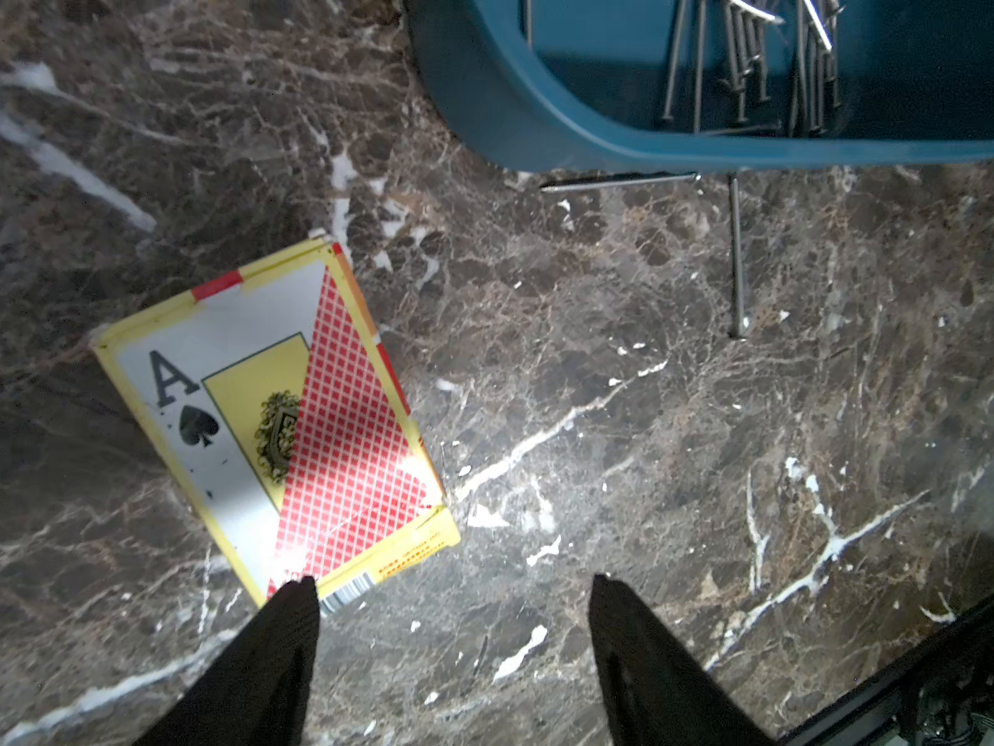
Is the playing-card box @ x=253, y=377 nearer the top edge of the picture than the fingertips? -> yes
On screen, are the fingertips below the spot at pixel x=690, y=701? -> no
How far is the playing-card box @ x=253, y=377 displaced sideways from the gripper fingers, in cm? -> left 5.7
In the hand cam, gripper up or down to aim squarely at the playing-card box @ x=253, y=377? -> up
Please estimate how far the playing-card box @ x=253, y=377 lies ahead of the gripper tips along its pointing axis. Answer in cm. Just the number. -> 4.1
